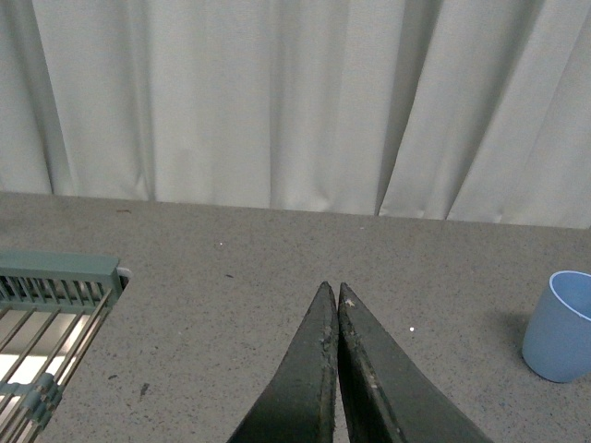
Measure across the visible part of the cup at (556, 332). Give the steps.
Physical span ≈ 11.8 cm
Edges: (556, 272), (556, 381)
Span in pixels = 381 - 272 = 109 px
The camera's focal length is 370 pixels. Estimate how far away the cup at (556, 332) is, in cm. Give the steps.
Depth = focal length · physical span / span in pixels = 370 · 11.8 / 109 = 40.1 cm
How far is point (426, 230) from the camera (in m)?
0.640
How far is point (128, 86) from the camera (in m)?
0.568
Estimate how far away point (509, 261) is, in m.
0.579
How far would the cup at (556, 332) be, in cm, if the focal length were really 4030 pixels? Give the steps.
Depth = focal length · physical span / span in pixels = 4030 · 11.8 / 109 = 436.3 cm
